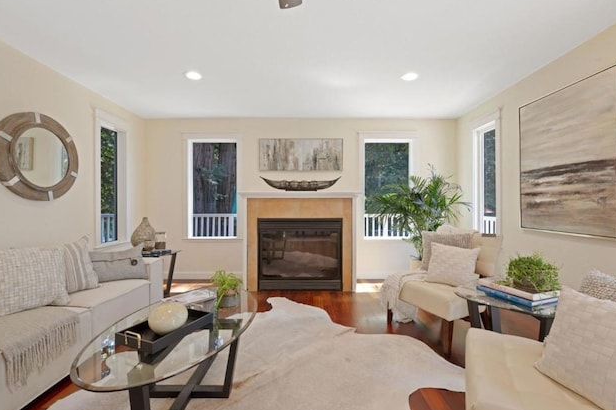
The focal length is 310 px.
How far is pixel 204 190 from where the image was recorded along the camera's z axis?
509cm

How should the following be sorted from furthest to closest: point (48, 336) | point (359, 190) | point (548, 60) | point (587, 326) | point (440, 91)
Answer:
point (359, 190) > point (440, 91) > point (548, 60) > point (48, 336) > point (587, 326)

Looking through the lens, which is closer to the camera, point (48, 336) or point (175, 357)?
point (175, 357)

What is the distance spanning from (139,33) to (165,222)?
10.2 feet

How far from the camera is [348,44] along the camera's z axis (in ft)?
8.69

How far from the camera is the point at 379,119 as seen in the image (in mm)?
4919

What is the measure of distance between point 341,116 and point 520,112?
2306 millimetres

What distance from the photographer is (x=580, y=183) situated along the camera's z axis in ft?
8.60

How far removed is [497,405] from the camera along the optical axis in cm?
119

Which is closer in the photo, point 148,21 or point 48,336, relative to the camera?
point 48,336

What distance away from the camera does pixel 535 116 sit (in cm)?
313

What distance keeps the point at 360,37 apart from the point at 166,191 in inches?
148

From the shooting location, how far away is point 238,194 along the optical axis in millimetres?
4480

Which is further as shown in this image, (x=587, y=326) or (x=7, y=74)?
(x=7, y=74)

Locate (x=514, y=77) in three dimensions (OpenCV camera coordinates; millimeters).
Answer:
(2194, -1353, 3332)

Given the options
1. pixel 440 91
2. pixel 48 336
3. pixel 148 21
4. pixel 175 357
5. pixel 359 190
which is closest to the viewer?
pixel 175 357

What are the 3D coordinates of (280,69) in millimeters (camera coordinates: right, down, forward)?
(-275, -1355, 3146)

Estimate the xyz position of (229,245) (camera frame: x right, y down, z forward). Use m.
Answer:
(-1.24, 0.64, 4.96)

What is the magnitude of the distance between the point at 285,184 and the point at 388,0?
2.75 m

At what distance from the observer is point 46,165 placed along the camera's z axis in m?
3.03

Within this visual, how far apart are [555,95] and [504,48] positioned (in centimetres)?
68

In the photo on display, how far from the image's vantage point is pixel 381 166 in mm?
5045

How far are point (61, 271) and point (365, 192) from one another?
3883 mm
